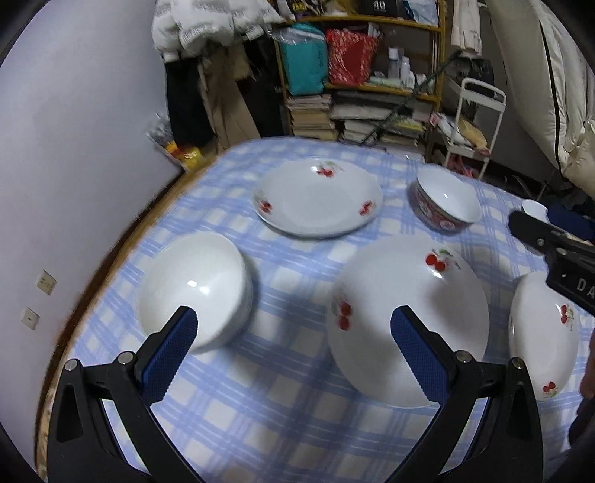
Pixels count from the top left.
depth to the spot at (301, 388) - 19.2 centimetres.
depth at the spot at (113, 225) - 86.4 centimetres.
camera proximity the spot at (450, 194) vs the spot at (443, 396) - The spot at (443, 396).
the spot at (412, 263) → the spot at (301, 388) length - 19.0 centimetres.
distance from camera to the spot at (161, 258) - 23.9 centimetres.
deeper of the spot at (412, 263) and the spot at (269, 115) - The spot at (269, 115).
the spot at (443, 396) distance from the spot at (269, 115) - 117.3 centimetres.
